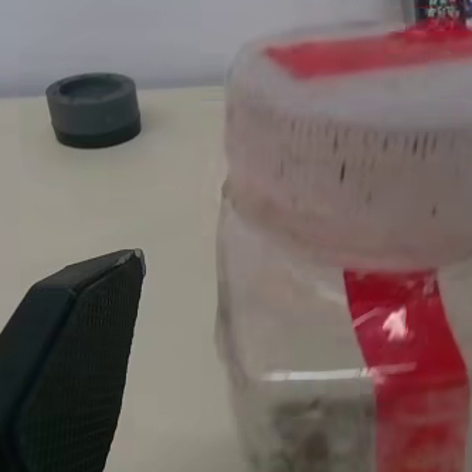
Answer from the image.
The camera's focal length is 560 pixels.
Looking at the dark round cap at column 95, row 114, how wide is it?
60 millimeters
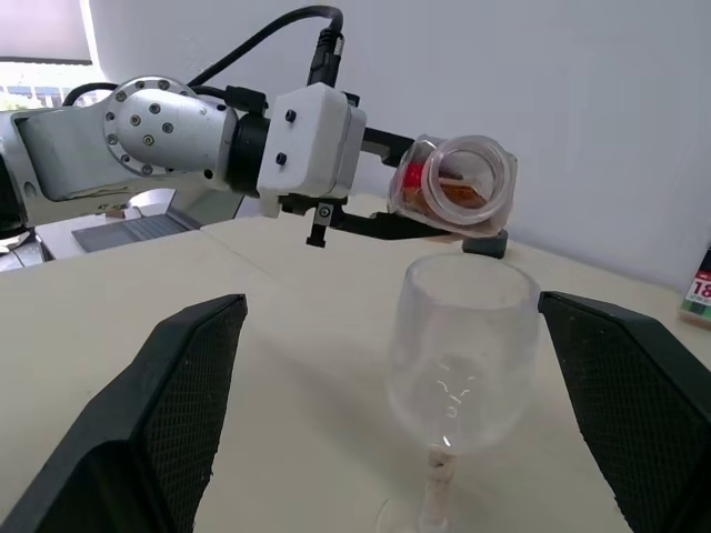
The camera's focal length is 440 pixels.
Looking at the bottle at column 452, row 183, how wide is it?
55 millimeters
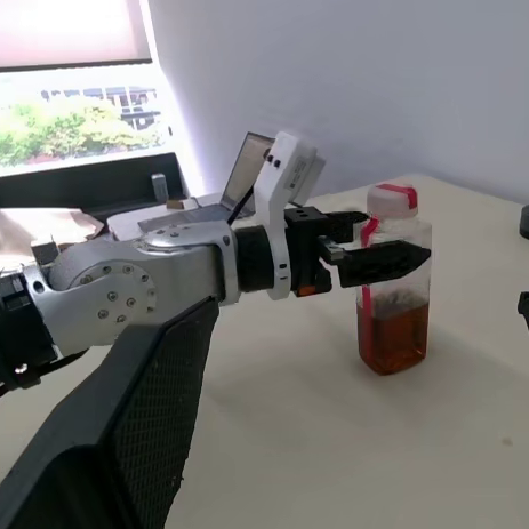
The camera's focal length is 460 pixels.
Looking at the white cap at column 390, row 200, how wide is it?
24 millimeters
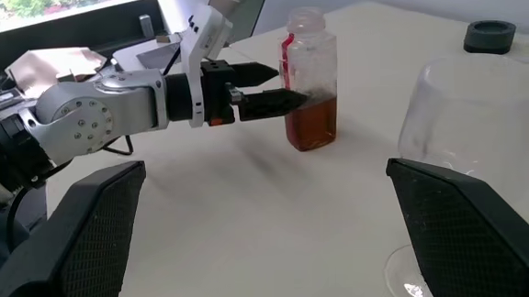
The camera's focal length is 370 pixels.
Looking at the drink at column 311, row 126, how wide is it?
58 millimeters
